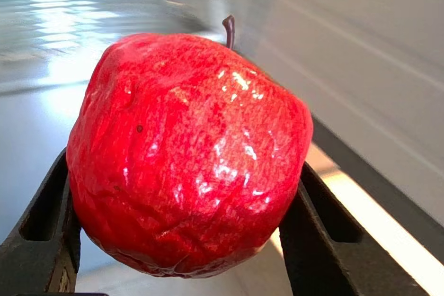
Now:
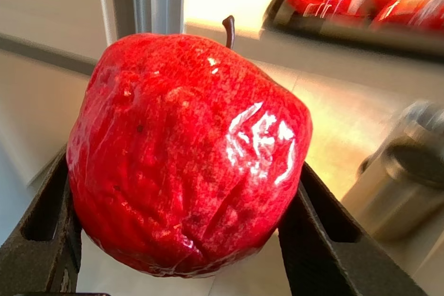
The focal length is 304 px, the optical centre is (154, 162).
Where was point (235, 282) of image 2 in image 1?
[228, 285]
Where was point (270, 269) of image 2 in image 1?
[260, 274]
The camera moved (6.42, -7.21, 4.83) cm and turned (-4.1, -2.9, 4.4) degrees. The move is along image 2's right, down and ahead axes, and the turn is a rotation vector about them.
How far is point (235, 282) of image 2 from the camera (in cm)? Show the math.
Same point in image 1: (228, 285)
Lens distortion: small
Without the rotation = (228, 285) rotated by (4.1, 2.9, -4.4) degrees = (251, 255)
Parallax in y = 255 − 282 = -27 px
Pixels from centre = 255 − 162 = 93 px
Depth = (focal length × move down − pixels from centre × move ahead) ÷ parallax = (304 × (-7.21) − 93 × 4.83) ÷ (-27) = (-2191.84 − 449.19) ÷ (-27) = -2641.03 ÷ (-27) = 97.8 cm
